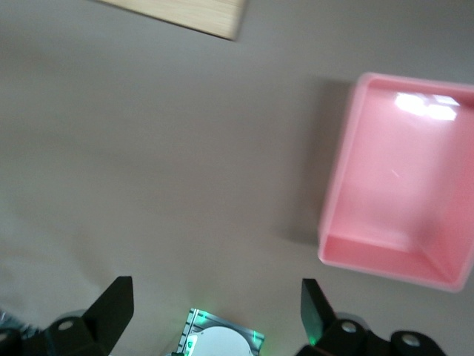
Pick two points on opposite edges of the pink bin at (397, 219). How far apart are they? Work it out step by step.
Physical span ≈ 32.3 cm
Edge pixels: (389, 276), (431, 81)
Span in pixels = √((431 − 389)² + (276 − 81)²) = 199 px
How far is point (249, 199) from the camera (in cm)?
60.0
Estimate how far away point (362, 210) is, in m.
0.57
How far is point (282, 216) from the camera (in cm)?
59.8
